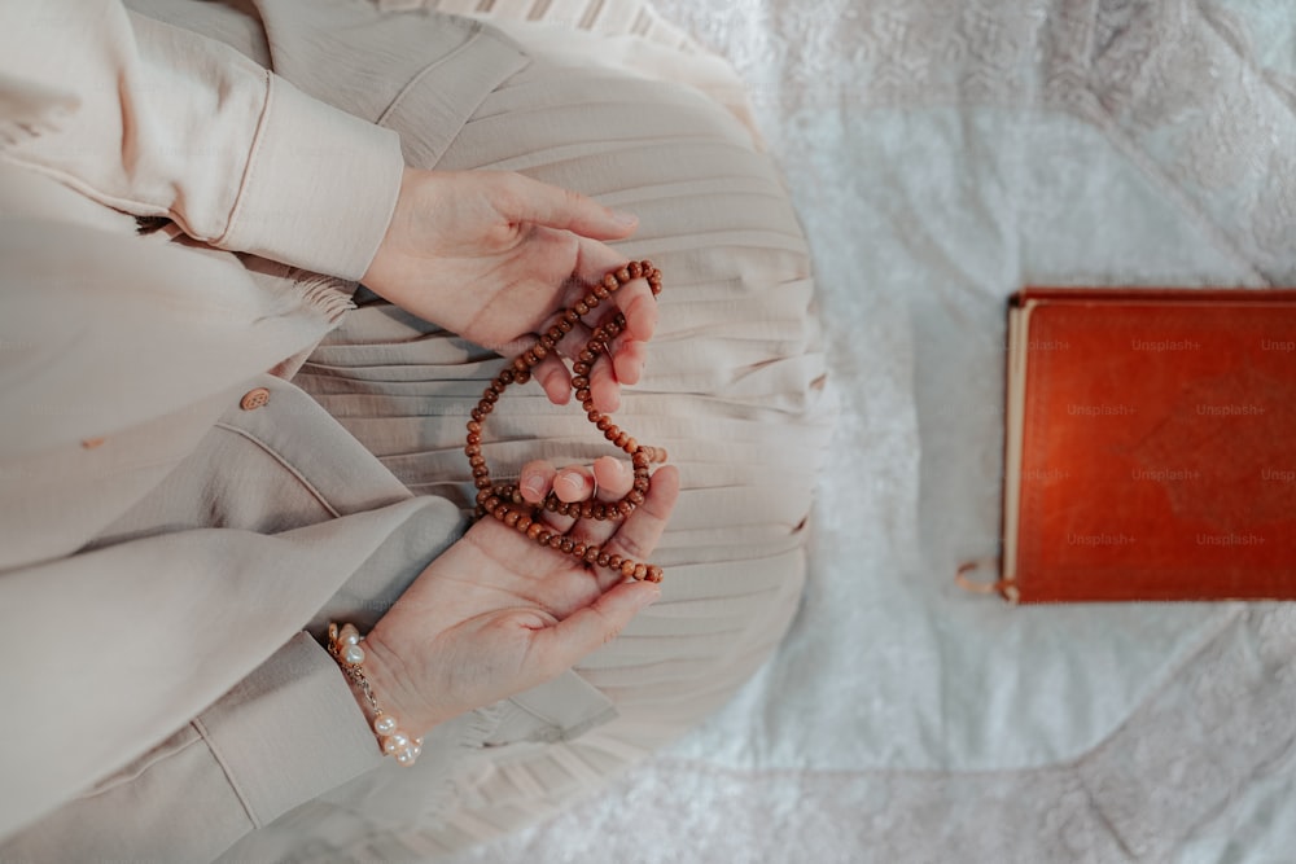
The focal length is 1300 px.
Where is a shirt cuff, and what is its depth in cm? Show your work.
Pixel: (316, 187)
Edges: (309, 267), (324, 104)
Span in the image = sqrt((324 - 309)^2 + (267 - 104)^2) = 164 px
True span ≈ 7.9 cm
Distance from the camera = focal length * true span / span in the image = 1300 * 7.9 / 164 = 62.6 cm
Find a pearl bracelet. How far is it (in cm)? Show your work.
Pixel: (355, 676)
Edges: (331, 622), (410, 764)
Span in the image = sqrt((410 - 331)^2 + (764 - 622)^2) = 162 px
True span ≈ 8.1 cm
Distance from the camera = focal length * true span / span in the image = 1300 * 8.1 / 162 = 65.0 cm
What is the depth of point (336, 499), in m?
0.651
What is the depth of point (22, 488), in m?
0.538
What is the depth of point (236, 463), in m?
0.636
